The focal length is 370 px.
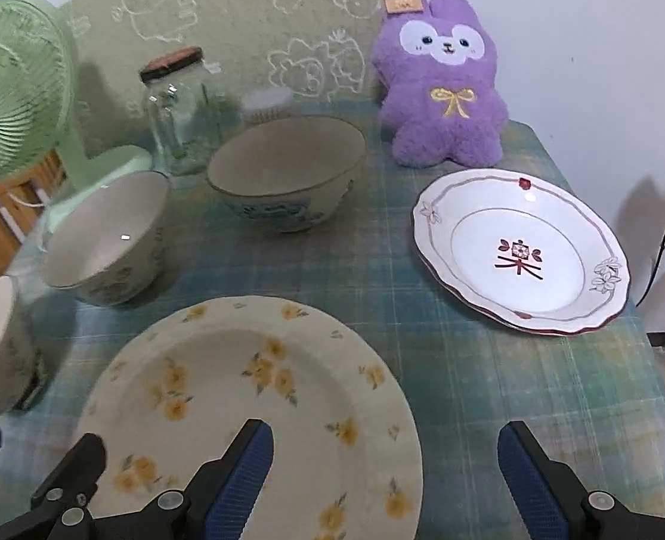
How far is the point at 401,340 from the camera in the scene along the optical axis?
0.750ft

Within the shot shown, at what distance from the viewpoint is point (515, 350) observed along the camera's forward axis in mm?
214

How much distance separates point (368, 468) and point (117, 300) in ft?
0.70

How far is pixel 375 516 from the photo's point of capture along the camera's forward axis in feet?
0.43

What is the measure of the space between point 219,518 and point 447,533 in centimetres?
14.0

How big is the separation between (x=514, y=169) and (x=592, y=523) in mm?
377

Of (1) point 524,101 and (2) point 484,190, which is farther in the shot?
(1) point 524,101

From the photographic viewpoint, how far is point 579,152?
0.47m

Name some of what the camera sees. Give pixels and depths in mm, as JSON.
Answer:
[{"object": "red-rimmed plate", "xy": [522, 253], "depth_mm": 265}]

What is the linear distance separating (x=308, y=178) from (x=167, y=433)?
22.6cm

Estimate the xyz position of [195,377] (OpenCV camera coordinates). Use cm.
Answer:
(-8.6, 6.3, 20.9)

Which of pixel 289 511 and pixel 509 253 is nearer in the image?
pixel 289 511

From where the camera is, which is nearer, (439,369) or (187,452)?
(187,452)

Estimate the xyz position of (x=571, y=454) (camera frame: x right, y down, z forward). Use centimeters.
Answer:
(13.9, 10.5, 16.2)

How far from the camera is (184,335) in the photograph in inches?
8.40

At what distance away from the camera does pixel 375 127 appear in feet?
1.39

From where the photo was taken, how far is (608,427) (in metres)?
0.17

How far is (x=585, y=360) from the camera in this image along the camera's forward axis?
201 mm
